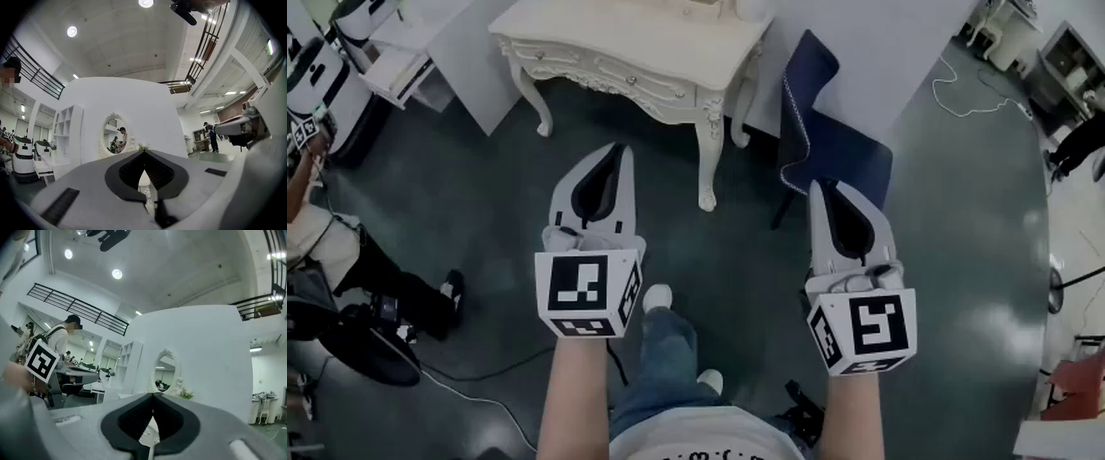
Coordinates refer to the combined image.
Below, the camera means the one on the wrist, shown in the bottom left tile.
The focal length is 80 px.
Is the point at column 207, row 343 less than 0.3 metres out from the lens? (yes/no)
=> No
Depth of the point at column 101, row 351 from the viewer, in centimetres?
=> 328.0 centimetres
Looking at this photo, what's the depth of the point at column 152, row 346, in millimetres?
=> 1652 millimetres
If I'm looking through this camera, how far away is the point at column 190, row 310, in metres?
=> 1.214 metres
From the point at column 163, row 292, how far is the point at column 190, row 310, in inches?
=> 159.1 inches
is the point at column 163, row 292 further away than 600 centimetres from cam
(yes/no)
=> No
